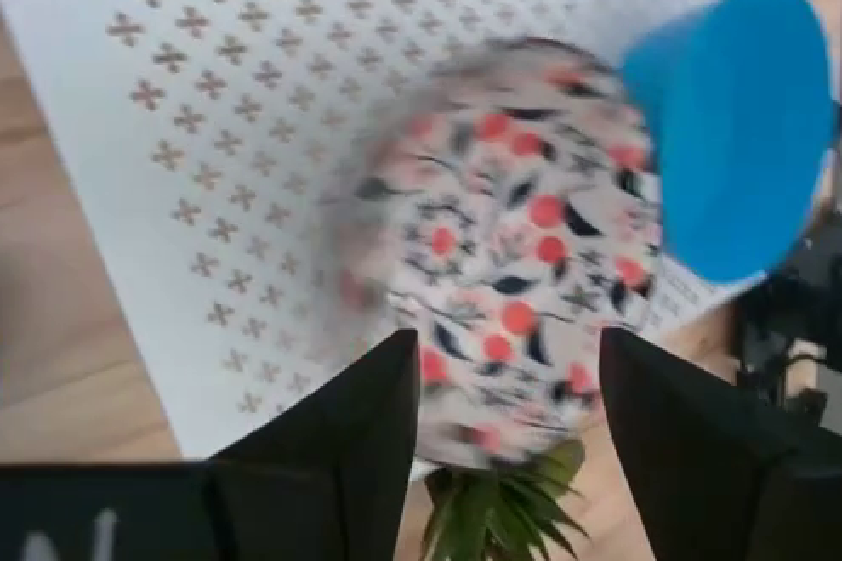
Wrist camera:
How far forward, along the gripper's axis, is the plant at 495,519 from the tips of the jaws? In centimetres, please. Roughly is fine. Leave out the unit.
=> 14
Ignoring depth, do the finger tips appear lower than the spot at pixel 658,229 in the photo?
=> yes
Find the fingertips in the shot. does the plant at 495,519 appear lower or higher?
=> lower
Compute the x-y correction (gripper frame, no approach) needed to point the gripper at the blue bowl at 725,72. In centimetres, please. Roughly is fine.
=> right by 10 and up by 5
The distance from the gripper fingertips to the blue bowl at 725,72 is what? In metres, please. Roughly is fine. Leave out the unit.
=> 0.20
